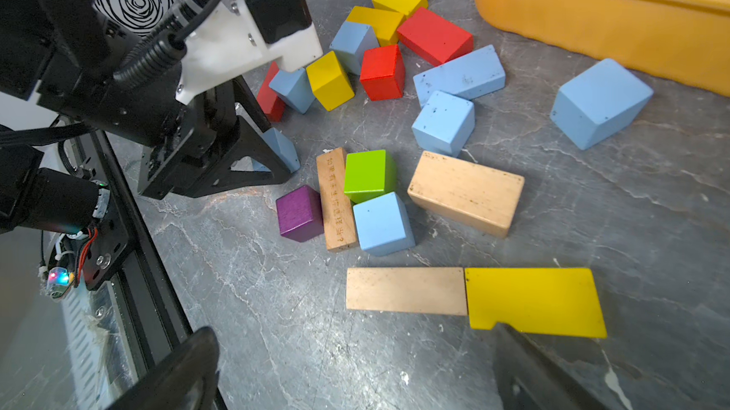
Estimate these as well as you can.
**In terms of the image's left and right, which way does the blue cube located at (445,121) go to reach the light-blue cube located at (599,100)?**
right

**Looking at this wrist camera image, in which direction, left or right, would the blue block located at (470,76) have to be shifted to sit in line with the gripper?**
left

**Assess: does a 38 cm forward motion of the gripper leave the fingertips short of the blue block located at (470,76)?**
nope

